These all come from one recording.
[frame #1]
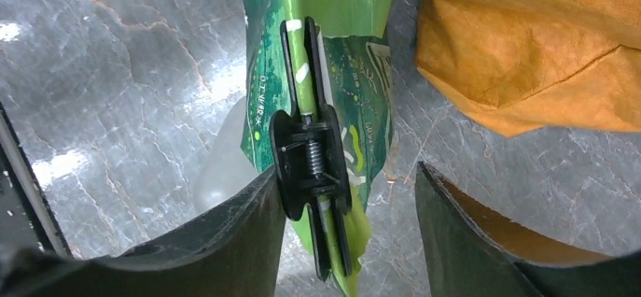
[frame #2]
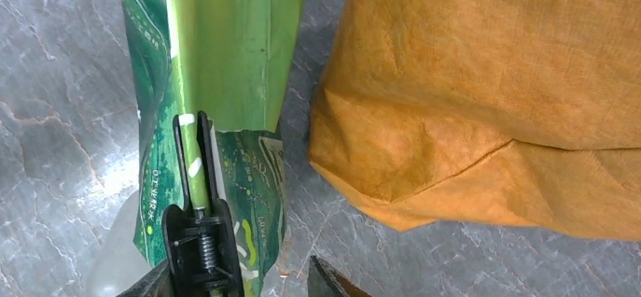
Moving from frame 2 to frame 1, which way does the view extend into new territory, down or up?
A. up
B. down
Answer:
B
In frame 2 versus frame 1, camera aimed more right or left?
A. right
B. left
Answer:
A
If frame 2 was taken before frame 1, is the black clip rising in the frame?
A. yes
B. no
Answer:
A
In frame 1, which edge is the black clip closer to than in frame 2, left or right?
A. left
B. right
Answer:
B
